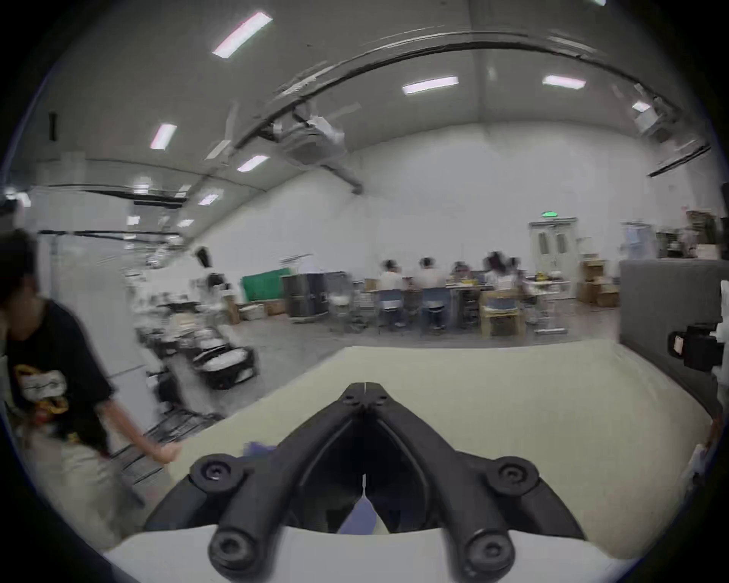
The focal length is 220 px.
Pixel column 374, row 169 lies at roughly 6587 millimetres from the camera.
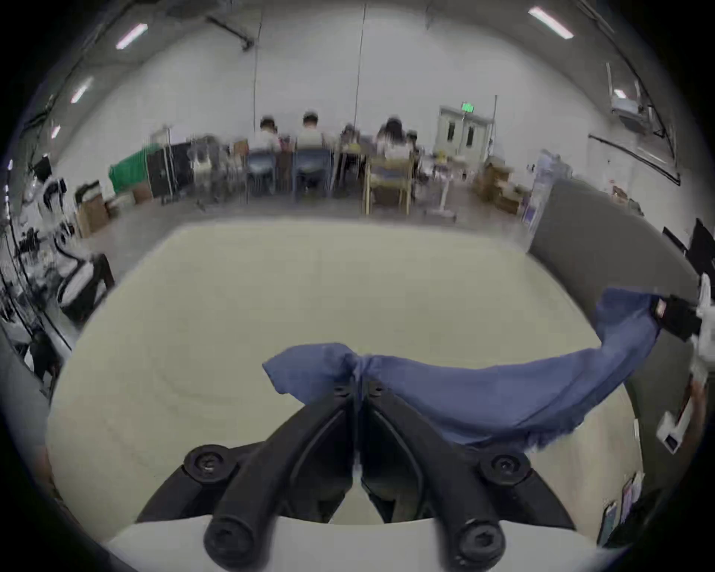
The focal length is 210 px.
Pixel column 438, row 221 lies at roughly 2318 millimetres from the camera.
